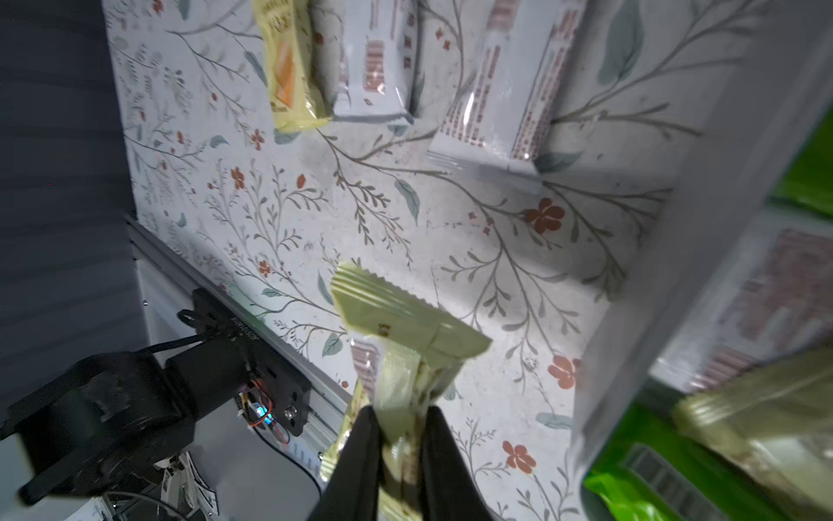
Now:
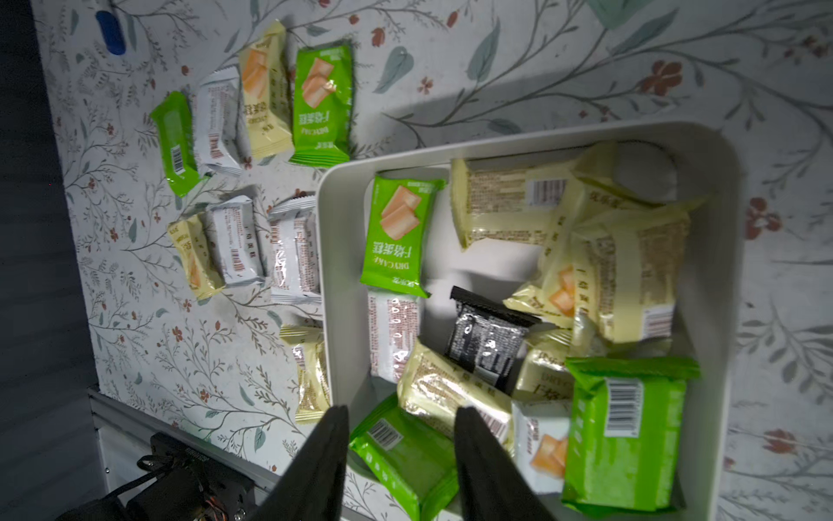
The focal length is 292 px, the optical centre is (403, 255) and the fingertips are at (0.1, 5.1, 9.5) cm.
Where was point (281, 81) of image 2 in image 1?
out of view
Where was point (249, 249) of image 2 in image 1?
[405, 49]
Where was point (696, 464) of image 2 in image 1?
out of view
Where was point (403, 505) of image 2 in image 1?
out of view
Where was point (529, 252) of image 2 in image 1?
out of view
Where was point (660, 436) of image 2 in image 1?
out of view
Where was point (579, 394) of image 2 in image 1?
out of view
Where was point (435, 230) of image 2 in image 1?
out of view
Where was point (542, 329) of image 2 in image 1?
out of view
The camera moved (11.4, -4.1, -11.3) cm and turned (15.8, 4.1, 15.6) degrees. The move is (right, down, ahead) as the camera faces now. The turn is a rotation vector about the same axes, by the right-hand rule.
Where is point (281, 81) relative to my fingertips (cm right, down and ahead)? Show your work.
Same point in image 1: out of view, so can't triangulate
Depth ≈ 23.3 cm
Right of the camera ≈ -9.7 cm
Down from the camera ≈ -12.9 cm
From the fingertips = (right, down, depth) - fingertips = (-9.7, -12.9, 23.3) - (0.1, 5.1, 9.5) = (-9.8, -18.0, 13.8) cm
If I closed now, would that point be between the fingertips? no
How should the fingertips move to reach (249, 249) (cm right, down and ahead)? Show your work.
Same point in image 1: (405, 49)
Lens distortion: small
Without the rotation = (405, 49) rotated by (-15.8, -4.1, -15.6) degrees = (347, 159)
Disparity in x = 347 - 249 = 98 px
Pixels from centre = 347 - 403 = -56 px
Depth = (focal length * move right - pixels from centre * move ahead) / disparity = (292 * 11.4 - (-56) * (-11.3)) / 98 = (3328.8 - 632.8) / 98 = 2696 / 98 = 27.5 cm
Right of the camera = (x - centre x) * depth / focal length = (249 - 403) * 27.5 / 292 = -14.5 cm
Down from the camera = (y - centre y) * depth / focal length = (249 - 255) * 27.5 / 292 = -0.6 cm
From the fingertips = (right, down, depth) - fingertips = (-14.5, -0.6, 27.5) - (0.1, 5.1, 9.5) = (-14.6, -5.7, 18.0) cm
If I closed now, would that point be between the fingertips? no
